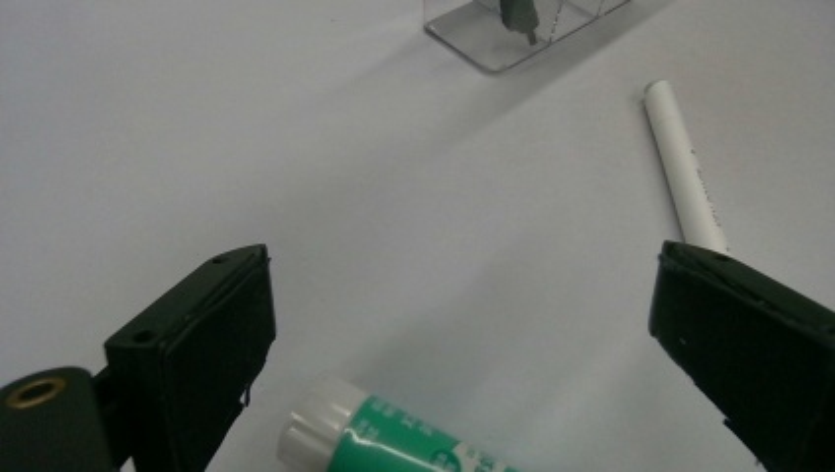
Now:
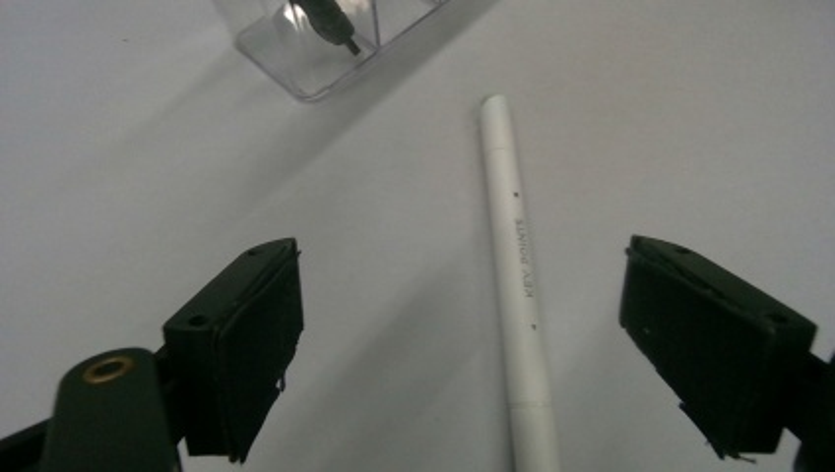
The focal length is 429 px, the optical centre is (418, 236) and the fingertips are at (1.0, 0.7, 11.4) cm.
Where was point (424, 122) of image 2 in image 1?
[593, 100]
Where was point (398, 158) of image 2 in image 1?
[574, 124]
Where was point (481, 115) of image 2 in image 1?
[646, 96]
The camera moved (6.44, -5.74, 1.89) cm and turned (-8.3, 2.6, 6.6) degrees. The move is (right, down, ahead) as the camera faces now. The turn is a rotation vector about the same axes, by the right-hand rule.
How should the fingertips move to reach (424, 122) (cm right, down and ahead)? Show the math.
Match in image 1: (593, 100)
Lens distortion: small
Without the rotation = (593, 100) rotated by (8.3, -2.6, -6.6) degrees = (560, 11)
Shift in x = 560 - 424 = 136 px
Pixels from centre = 560 - 418 = 142 px
Depth = (focal length * move right - pixels from centre * move ahead) / shift = (429 * 6.44 - 142 * 1.89) / 136 = (2762.76 - 268.38) / 136 = 2494.38 / 136 = 18.3 cm
Right of the camera = (x - centre x) * depth / focal length = (424 - 418) * 18.3 / 429 = 0.3 cm
Down from the camera = (y - centre y) * depth / focal length = (122 - 236) * 18.3 / 429 = -4.9 cm
Offset = (right, down, depth) - fingertips = (0.3, -4.9, 18.3) - (1.0, 0.7, 11.4) = (-0.7, -5.6, 6.9) cm
If I closed now, would that point be between the fingertips? no
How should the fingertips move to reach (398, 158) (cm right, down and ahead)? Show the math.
Match in image 1: (574, 124)
Lens distortion: small
Without the rotation = (574, 124) rotated by (8.3, -2.6, -6.6) degrees = (542, 40)
Shift in x = 542 - 398 = 144 px
Pixels from centre = 542 - 418 = 124 px
Depth = (focal length * move right - pixels from centre * move ahead) / shift = (429 * 6.44 - 124 * 1.89) / 144 = (2762.76 - 234.36) / 144 = 2528.4 / 144 = 17.6 cm
Right of the camera = (x - centre x) * depth / focal length = (398 - 418) * 17.6 / 429 = -0.8 cm
Down from the camera = (y - centre y) * depth / focal length = (158 - 236) * 17.6 / 429 = -3.2 cm
Offset = (right, down, depth) - fingertips = (-0.8, -3.2, 17.6) - (1.0, 0.7, 11.4) = (-1.8, -3.9, 6.2) cm
If I closed now, would that point be between the fingertips? no
